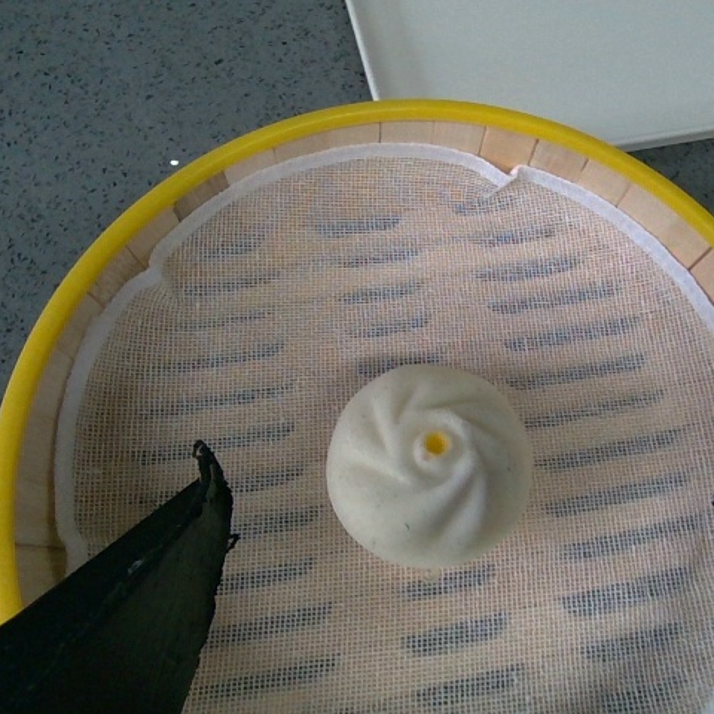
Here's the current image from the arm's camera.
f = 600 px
How wide must the gripper open to fit around the white pleated bun (meters)? Round it. Just the number.
Answer:
0.05
Find the distance between the tray and the camera. Give it in meters. Round it. Just the number.
Answer:
0.28
What's the range from the camera to the white pleated bun (meters)? Round it. Just the number.
Answer:
0.14
